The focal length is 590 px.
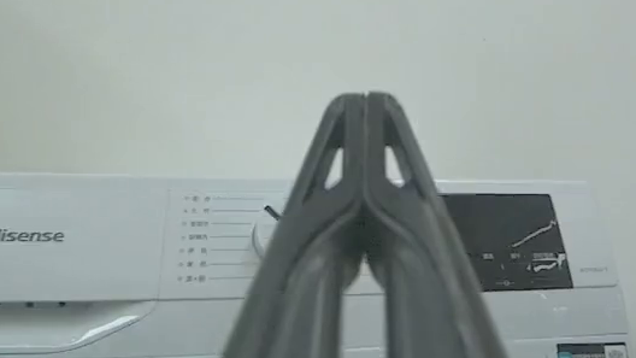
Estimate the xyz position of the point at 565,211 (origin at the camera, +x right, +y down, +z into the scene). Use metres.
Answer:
(0.240, 0.033, 0.568)

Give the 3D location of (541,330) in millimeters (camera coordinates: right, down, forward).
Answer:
(197, 134, 532)

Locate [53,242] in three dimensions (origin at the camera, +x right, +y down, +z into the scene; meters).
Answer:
(-0.212, 0.049, 0.504)

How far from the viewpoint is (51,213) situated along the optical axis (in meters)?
0.513

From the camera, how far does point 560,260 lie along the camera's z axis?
1.812 feet

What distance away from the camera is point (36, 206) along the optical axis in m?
0.515

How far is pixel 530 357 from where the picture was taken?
1.720ft

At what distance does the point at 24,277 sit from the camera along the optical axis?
1.629 feet

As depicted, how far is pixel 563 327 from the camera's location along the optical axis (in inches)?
21.09

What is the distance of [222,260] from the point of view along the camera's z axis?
1.693ft

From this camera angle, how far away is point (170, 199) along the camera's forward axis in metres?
0.530

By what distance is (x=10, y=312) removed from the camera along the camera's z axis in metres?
0.495
